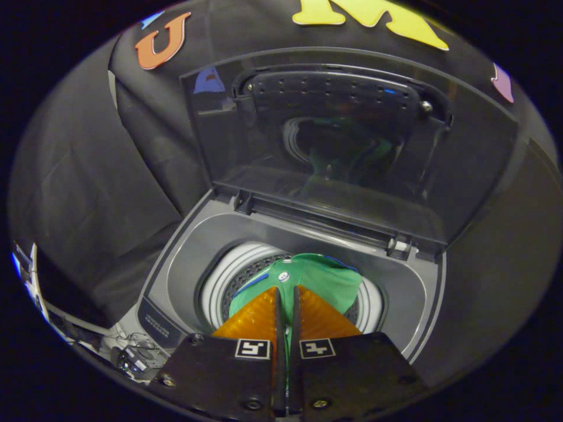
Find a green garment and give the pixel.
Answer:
[325, 278]

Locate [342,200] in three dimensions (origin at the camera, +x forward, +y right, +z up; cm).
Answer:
(21.8, 7.2, 1.4)

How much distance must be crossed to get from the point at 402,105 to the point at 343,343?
0.606 feet

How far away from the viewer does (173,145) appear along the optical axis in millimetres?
709

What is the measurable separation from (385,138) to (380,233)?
134 mm

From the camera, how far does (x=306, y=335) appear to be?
0.245 feet

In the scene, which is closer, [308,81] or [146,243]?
[308,81]

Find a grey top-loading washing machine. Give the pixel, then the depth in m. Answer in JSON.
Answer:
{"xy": [185, 258], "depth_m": 0.241}

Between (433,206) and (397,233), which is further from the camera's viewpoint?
(397,233)

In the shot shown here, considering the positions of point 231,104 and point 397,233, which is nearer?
point 231,104

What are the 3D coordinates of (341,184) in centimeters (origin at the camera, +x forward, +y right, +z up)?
(20.8, 6.8, 3.5)

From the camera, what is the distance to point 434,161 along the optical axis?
13.3 centimetres

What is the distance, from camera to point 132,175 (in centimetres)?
67.3

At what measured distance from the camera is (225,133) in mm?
212

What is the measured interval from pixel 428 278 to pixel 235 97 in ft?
1.068

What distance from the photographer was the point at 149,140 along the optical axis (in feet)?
2.177

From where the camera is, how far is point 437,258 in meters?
0.174

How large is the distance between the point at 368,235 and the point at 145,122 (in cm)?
97.7

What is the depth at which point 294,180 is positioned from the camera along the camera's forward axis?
9.16 inches
